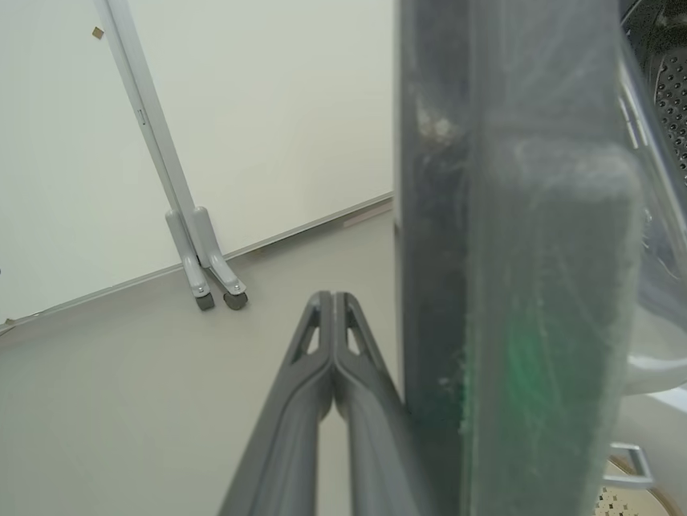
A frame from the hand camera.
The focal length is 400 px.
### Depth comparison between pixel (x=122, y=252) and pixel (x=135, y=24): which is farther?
Pixel (x=122, y=252) is further away.

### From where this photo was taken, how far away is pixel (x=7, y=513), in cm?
Around 55.8 cm.

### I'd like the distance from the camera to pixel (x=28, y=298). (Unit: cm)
Roughly 90.8 cm.

